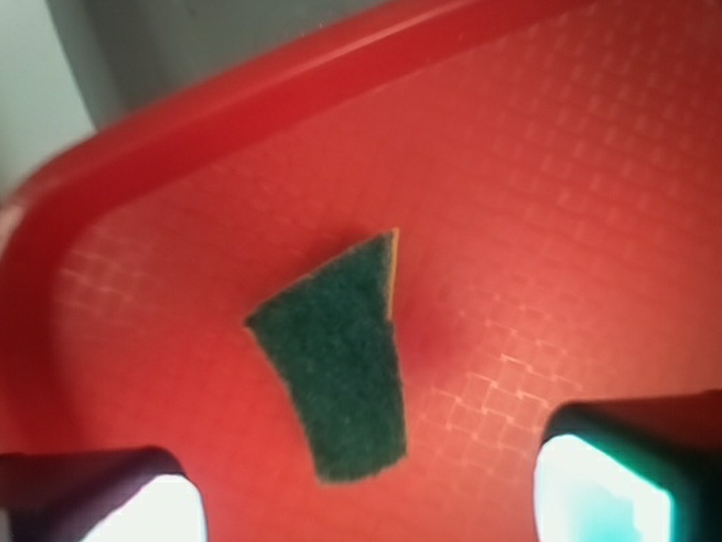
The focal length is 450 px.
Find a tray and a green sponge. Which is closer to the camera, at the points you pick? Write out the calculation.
Tray: pixel (586, 139), depth: about 13.7 cm
Green sponge: pixel (325, 331), depth: about 10.8 cm
Compare the depths: 10.8 < 13.7
Closer to the camera: green sponge
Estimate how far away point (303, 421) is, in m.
0.107
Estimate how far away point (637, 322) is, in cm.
13.6
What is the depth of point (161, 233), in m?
0.137
